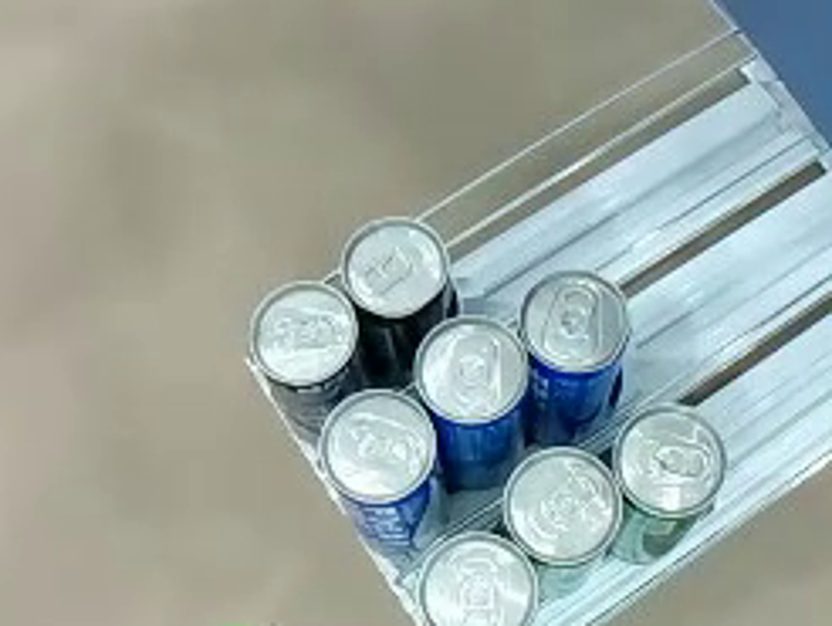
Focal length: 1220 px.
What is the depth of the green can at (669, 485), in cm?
53.5
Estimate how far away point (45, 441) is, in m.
0.66
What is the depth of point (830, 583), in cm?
66.3
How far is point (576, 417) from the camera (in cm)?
60.7
